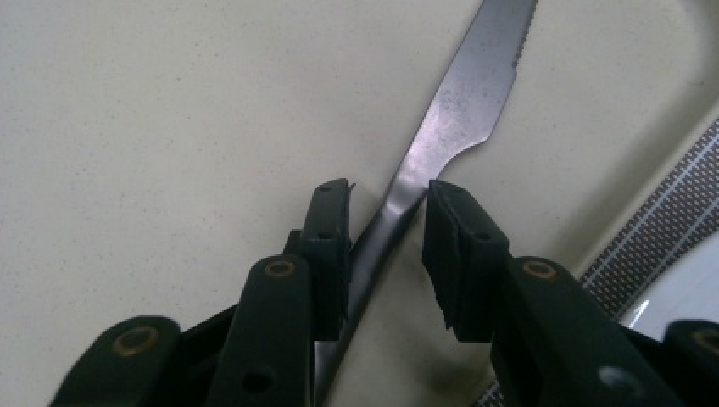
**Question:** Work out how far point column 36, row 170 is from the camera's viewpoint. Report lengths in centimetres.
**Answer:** about 11.3 cm

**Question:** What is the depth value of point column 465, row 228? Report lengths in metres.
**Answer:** about 0.074 m

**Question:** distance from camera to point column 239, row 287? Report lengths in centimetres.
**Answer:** about 10.7 cm

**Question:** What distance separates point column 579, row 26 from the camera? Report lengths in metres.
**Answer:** about 0.120 m

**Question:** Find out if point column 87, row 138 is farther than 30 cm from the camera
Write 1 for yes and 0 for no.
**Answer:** 0

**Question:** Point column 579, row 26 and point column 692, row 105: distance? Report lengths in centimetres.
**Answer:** about 4.1 cm

